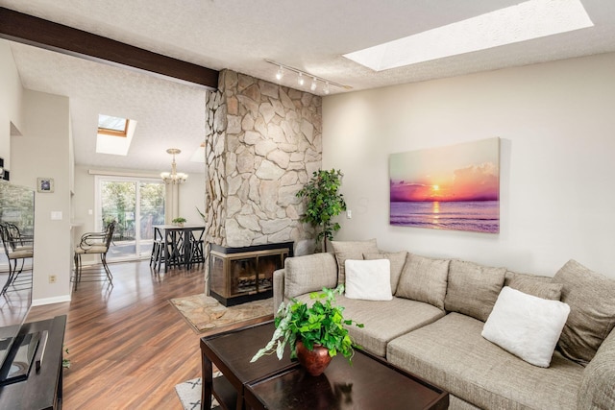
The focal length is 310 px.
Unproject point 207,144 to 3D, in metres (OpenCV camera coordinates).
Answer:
(-1.37, -0.83, 4.29)

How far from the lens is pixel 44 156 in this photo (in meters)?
3.98

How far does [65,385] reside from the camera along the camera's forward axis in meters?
2.25

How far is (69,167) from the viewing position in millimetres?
4258

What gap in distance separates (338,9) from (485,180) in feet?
6.32

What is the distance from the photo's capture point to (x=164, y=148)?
6.29 meters

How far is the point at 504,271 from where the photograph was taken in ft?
8.04

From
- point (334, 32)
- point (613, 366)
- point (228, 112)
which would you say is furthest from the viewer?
point (228, 112)

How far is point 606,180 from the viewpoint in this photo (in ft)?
7.54

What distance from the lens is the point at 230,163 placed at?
378 cm

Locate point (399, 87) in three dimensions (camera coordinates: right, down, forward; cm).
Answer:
(104, -132, 355)

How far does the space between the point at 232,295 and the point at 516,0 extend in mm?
3786

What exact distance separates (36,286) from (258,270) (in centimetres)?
279

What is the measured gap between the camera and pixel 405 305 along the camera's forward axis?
2.71 m

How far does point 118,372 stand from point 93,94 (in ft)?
11.9

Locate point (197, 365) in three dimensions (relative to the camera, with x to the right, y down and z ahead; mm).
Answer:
(-889, 1297, 2543)

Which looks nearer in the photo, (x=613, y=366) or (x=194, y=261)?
(x=613, y=366)

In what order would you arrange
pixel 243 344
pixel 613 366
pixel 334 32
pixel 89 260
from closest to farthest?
1. pixel 613 366
2. pixel 243 344
3. pixel 334 32
4. pixel 89 260

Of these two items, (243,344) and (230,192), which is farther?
(230,192)

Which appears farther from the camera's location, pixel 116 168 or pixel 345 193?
pixel 116 168

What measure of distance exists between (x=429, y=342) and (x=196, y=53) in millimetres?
3307

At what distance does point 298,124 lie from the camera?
436 cm

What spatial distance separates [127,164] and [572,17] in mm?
7285
